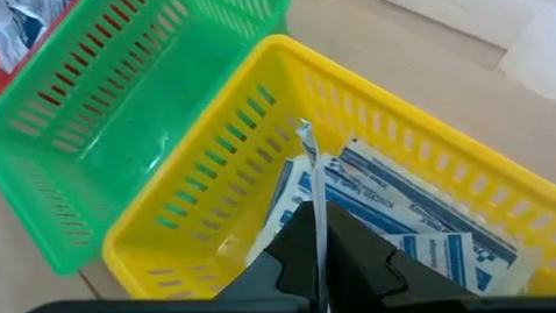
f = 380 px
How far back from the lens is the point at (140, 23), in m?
About 0.230 m from the camera.
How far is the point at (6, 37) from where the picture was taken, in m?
It's 0.237 m away.
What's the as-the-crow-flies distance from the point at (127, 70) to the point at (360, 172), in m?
Close to 0.163 m.
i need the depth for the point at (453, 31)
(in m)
That's 0.189 m.
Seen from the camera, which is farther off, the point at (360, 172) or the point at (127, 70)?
The point at (127, 70) is farther.
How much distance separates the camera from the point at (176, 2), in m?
Depth: 0.238 m.
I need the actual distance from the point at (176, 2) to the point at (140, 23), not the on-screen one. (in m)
0.027 m or so.
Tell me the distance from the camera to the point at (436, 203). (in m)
Its depth is about 0.143 m.
